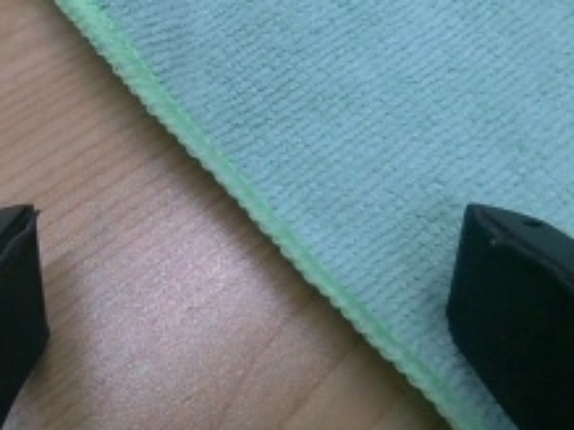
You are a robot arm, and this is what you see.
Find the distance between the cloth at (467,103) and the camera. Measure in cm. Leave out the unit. 11.5
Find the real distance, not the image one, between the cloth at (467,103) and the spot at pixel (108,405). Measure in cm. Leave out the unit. 8.7
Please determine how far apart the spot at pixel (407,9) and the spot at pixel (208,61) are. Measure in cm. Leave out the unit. 4.4
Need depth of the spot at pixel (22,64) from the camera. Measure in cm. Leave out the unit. 11.9
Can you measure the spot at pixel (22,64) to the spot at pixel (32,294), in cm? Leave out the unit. 6.1
